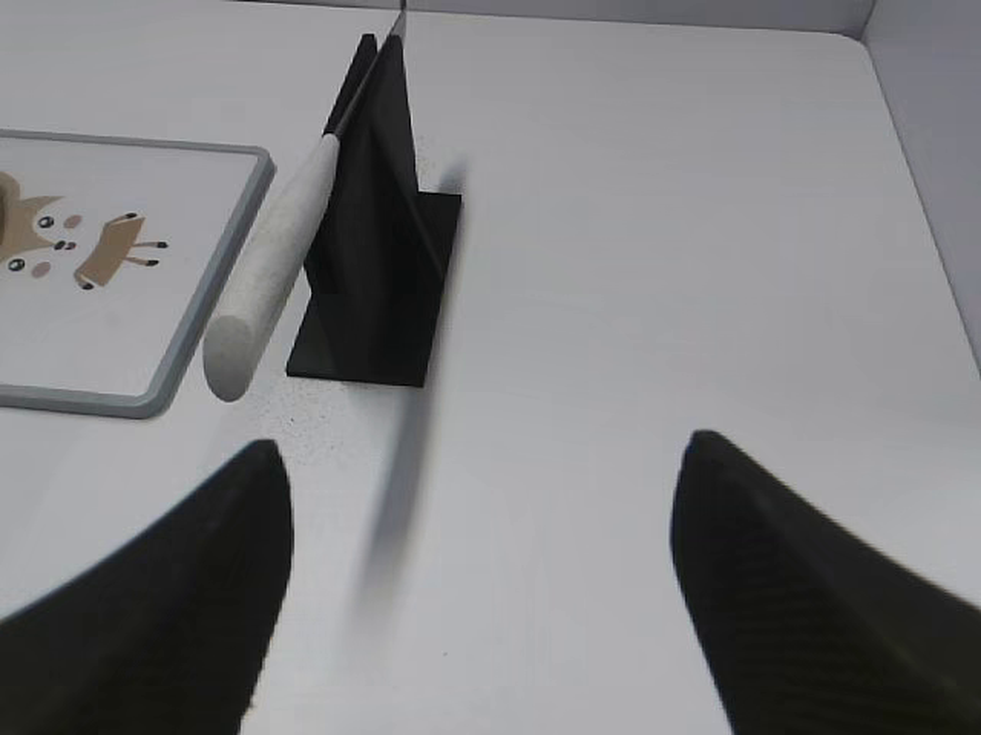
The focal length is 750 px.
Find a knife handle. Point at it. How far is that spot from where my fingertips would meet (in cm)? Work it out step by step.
Where the fingertips would meet: at (486, 497), depth ≈ 12.1 cm
Knife handle: at (276, 254), depth ≈ 27.6 cm
Ahead = object depth − fingertip depth = 27.6 − 12.1 = 15.5 cm
Right of the fingertips ≈ -7.8 cm
Down from the fingertips ≈ -5.6 cm
Total distance = √(ahead² + right² + down²) = √(15.5² + (-7.8)² + (-5.6)²) = 18.2 cm
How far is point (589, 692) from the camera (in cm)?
31.8
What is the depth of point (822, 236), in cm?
47.9
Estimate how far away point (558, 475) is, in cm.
37.9
